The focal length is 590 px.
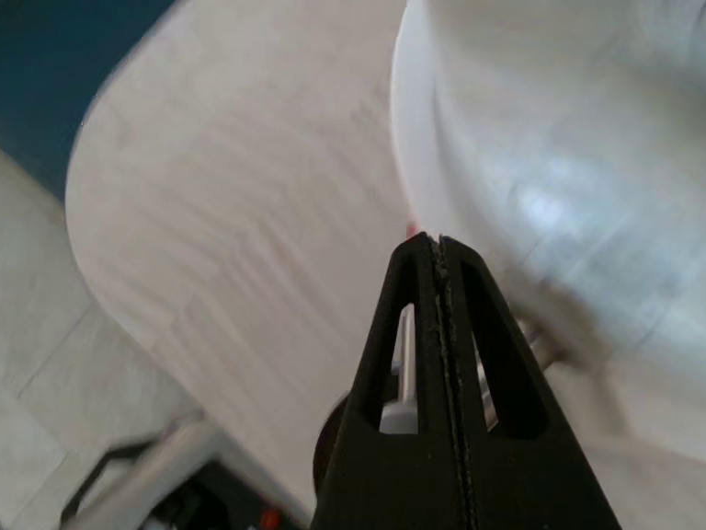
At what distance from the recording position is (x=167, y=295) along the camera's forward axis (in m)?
0.44

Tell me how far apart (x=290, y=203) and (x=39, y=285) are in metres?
1.21

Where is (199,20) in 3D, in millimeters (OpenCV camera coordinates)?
(-127, -202, 499)

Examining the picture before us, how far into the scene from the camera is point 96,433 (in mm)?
1292

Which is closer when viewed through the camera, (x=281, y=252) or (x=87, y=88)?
(x=281, y=252)

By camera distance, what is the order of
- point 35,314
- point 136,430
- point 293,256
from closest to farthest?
point 293,256
point 136,430
point 35,314

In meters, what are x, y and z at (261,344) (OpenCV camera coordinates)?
(-0.064, 0.055, 0.414)

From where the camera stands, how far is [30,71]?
0.94 m

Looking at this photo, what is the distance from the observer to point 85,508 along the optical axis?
38.40 inches

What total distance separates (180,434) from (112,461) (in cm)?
14.6

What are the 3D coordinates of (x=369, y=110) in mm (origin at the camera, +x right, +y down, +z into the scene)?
(12, -114, 444)

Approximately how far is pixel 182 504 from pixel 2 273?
0.85 metres

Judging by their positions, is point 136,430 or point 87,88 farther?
point 136,430

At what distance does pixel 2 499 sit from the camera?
4.261 ft

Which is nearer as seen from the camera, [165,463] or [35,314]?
[165,463]

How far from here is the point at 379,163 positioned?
0.43m

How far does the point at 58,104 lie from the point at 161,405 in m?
0.65

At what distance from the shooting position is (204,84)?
48.1 centimetres

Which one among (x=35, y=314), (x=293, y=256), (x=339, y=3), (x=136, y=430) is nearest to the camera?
(x=293, y=256)

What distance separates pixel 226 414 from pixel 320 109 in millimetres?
233

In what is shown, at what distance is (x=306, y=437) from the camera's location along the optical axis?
391 mm

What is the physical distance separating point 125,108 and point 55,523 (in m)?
1.11

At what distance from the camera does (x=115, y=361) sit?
4.351 ft
